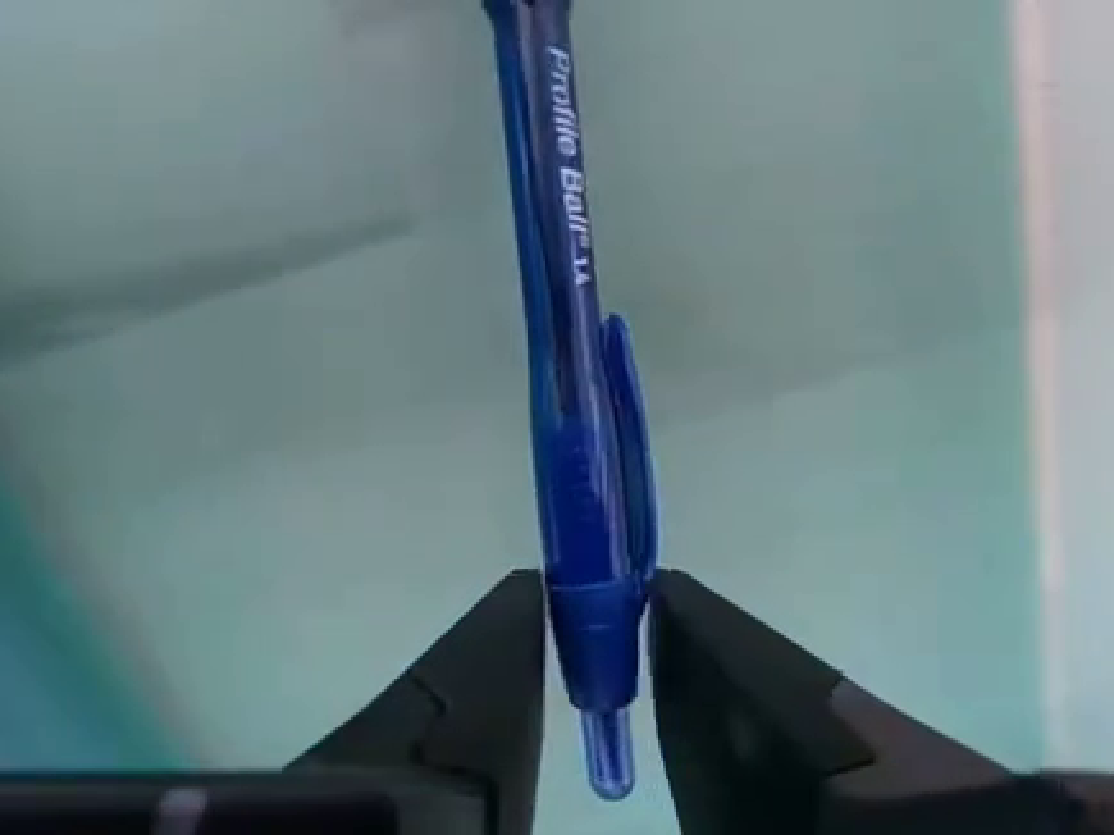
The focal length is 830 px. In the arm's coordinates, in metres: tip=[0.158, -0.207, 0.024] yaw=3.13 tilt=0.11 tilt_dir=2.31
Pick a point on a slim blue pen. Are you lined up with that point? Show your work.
Slim blue pen: at (592, 464)
Where the gripper would land: (610, 613)
Offset right in the picture: about -0.003 m
Offset up in the picture: about 0.023 m
Picture right, in the arm's axes = (cos(yaw), sin(yaw)) = (cos(3.13), sin(3.13)) = (-1.000, 0.012)
Picture up, in the arm's axes = (-sin(yaw), cos(yaw)) = (-0.012, -1.000)
Move = offset right * picture right + offset up * picture up = -0.003 * (-1.000, 0.012) + 0.023 * (-0.012, -1.000) = (0.003, -0.023) m
New position = tip + move = (0.158, -0.207) + (0.003, -0.023) = (0.161, -0.230) m
Length of the move = sqrt(0.003^2 + (-0.023)^2) = 0.023 m
Lined up (within 0.02 m)? 0.023 >= 0.02, so no
